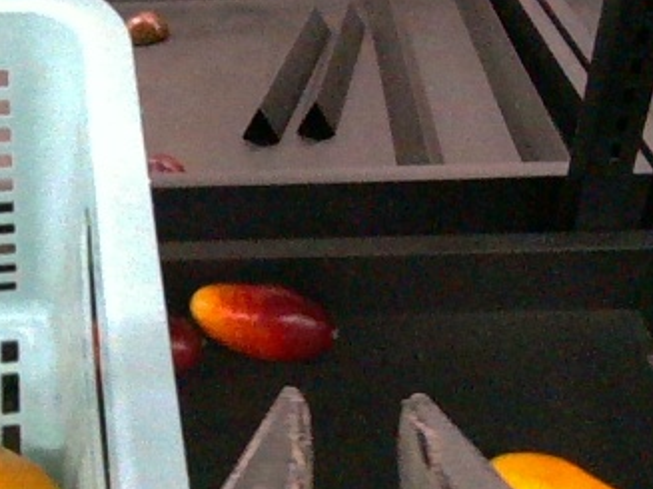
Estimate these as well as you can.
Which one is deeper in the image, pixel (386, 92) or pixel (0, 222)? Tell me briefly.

Pixel (386, 92) lies farther out.

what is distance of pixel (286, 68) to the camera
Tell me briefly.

Around 106.8 cm.

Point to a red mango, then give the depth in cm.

(266, 318), 66.2 cm

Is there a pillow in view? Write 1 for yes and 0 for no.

0

